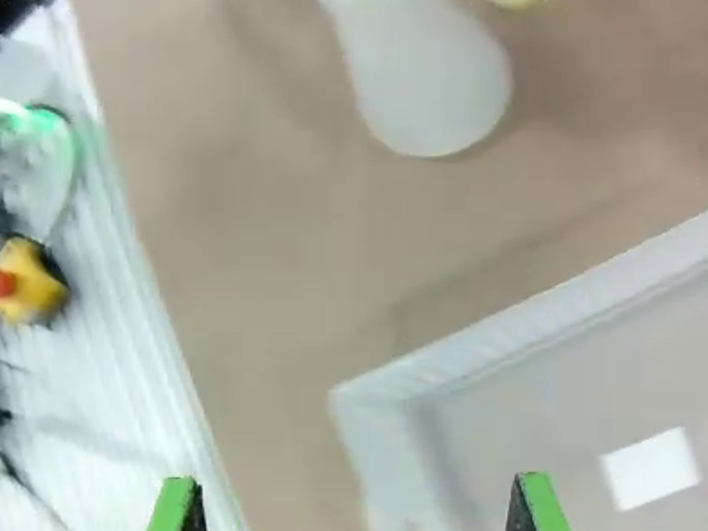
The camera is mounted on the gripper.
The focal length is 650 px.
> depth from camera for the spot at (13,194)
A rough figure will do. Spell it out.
eighty-one centimetres
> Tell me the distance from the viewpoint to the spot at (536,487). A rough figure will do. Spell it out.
thirteen centimetres
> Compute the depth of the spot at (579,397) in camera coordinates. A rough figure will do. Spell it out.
thirty-seven centimetres
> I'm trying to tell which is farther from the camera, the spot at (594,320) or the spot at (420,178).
the spot at (420,178)
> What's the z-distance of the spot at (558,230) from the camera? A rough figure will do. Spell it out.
forty centimetres
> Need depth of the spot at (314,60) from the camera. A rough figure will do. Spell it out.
forty-nine centimetres
